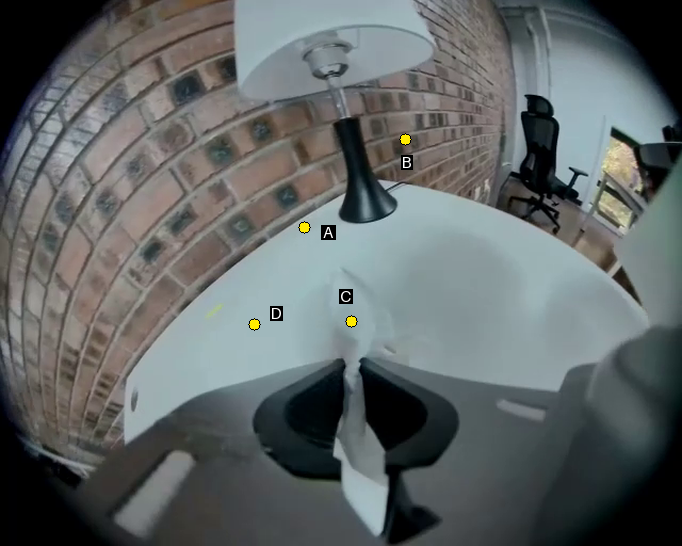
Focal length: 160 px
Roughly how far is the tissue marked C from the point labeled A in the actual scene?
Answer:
196 mm.
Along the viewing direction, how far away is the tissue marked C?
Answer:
139 mm.
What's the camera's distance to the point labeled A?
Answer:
268 mm.
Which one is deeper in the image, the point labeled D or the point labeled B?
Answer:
The point labeled B.
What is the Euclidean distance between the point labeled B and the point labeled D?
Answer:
534 mm.
